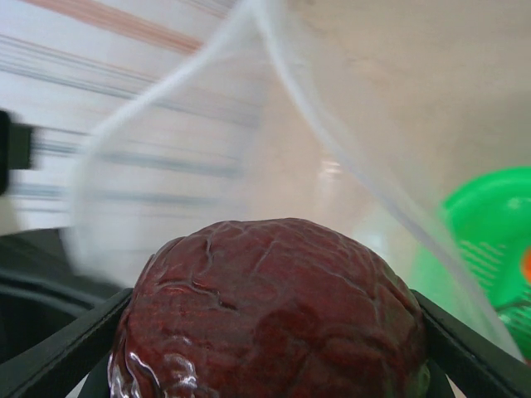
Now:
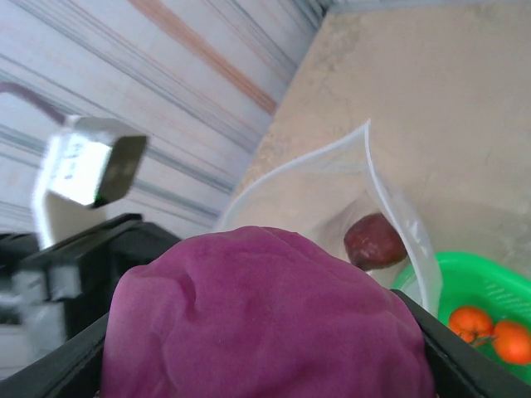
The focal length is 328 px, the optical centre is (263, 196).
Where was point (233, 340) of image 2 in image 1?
moved
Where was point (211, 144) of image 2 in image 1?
[213, 134]
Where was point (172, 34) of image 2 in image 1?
[127, 33]
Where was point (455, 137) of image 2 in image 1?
[474, 15]
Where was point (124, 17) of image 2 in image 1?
[71, 35]
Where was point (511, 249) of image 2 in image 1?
out of view
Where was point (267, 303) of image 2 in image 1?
moved
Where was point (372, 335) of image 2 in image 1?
on the gripper
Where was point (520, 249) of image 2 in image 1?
out of view
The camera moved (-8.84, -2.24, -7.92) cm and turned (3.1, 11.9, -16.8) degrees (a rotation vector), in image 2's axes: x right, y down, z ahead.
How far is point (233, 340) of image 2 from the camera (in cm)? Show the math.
In image 1: it moved, so can't triangulate
Depth ~ 6.8 cm
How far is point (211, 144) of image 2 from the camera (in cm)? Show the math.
In image 1: (213, 134)
Lens distortion: small
Corrected for the turn = (213, 134) rotated by (-3.1, -11.9, 16.8) degrees = (161, 127)
Shift in x = 161 - 211 = -50 px
Pixels from centre = 161 - 263 = -102 px
Depth = (focal length * move right - pixels from centre * move ahead) / shift = (328 * (-8.84) - (-102) * (-7.92)) / (-50) = (-2899.52 - 807.84) / (-50) = -3707.36 / (-50) = 74.1 cm
